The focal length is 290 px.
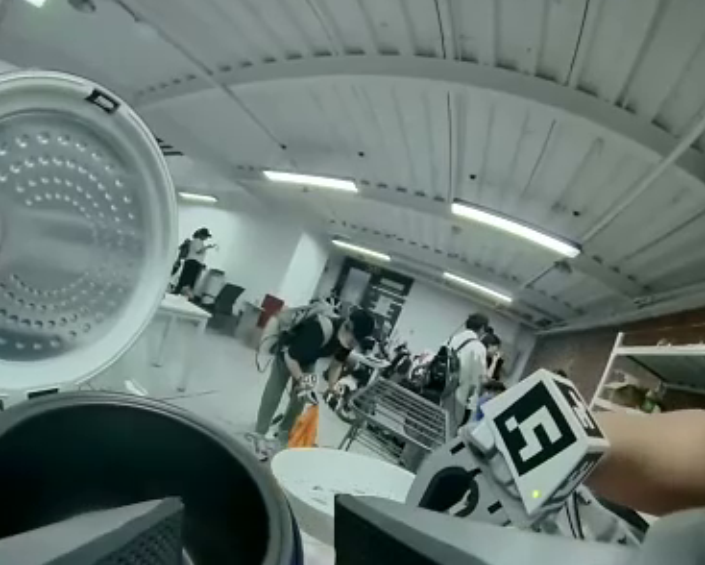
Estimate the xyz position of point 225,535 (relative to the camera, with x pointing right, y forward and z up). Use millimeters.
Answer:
(-102, 183, -229)

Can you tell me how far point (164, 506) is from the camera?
0.181ft

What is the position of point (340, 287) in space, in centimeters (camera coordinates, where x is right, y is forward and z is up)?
(-20.0, 540.1, -8.3)

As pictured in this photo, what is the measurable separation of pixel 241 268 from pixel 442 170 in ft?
10.95

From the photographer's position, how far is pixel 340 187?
132.83 inches

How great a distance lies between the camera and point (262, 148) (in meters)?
3.54

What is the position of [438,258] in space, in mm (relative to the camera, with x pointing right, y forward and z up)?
(1452, 5196, 421)

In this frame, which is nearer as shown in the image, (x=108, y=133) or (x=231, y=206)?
(x=108, y=133)

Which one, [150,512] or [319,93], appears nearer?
[150,512]

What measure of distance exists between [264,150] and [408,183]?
69.75 inches

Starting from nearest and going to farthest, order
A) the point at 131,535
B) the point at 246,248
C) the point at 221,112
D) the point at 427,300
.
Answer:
the point at 131,535
the point at 221,112
the point at 246,248
the point at 427,300

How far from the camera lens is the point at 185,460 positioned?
21.3 centimetres

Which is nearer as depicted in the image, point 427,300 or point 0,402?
point 0,402

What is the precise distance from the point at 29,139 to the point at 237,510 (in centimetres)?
35.2

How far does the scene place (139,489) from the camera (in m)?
0.19

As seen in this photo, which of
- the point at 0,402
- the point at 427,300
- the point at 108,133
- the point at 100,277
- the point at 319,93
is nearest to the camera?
the point at 0,402

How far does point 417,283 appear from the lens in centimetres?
550.2

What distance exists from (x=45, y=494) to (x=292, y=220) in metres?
5.07

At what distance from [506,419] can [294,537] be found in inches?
7.26

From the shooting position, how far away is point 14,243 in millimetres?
127

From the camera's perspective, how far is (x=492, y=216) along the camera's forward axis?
2.85m

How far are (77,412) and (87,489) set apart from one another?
0.300 feet

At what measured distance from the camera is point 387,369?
3.80 meters
